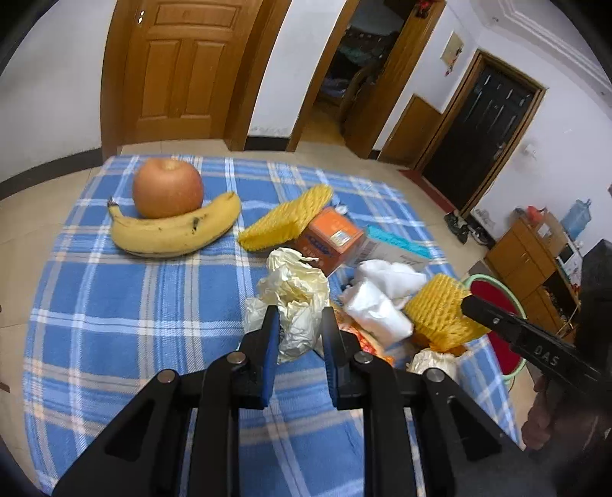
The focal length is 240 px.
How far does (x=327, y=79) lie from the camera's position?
3422 mm

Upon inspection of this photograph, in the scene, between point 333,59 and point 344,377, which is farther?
point 333,59

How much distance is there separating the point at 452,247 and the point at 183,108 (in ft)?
7.46

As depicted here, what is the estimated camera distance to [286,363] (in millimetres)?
167

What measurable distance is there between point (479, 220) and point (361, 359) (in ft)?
9.39

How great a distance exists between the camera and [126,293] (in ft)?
0.50

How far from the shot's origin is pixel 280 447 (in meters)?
0.12

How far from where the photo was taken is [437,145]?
240.4 cm

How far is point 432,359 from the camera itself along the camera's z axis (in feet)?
0.55

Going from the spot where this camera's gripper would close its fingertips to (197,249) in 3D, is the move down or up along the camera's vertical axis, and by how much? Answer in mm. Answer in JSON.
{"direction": "up", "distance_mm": 38}

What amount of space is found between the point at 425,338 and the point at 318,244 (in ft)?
0.46

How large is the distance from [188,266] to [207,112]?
5.295 ft

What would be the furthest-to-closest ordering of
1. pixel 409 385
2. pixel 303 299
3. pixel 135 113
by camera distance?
pixel 135 113 > pixel 303 299 > pixel 409 385

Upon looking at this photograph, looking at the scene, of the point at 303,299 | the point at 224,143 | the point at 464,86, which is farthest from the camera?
the point at 464,86

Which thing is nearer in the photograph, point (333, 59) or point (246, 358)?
point (246, 358)

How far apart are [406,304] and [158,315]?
22.4 cm

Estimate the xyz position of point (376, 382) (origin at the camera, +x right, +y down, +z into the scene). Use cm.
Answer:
(2.3, 4.0, 6.2)

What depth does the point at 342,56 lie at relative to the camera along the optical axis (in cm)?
298.5

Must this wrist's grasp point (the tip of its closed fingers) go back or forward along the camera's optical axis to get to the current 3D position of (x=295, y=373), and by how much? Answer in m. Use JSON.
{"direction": "forward", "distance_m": 0.033}

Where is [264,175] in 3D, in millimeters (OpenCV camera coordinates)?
(-56, -113, 328)

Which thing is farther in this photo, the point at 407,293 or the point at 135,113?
the point at 135,113

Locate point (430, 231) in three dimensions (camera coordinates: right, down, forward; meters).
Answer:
(1.010, -0.173, 1.679)

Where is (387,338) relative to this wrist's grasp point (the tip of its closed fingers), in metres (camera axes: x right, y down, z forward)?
(0.072, 0.039, 0.053)

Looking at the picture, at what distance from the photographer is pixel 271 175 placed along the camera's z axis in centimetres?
33.4

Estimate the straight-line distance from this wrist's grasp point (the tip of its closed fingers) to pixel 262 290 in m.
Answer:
0.03

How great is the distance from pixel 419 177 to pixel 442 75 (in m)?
1.35

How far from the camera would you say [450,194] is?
2.43 m
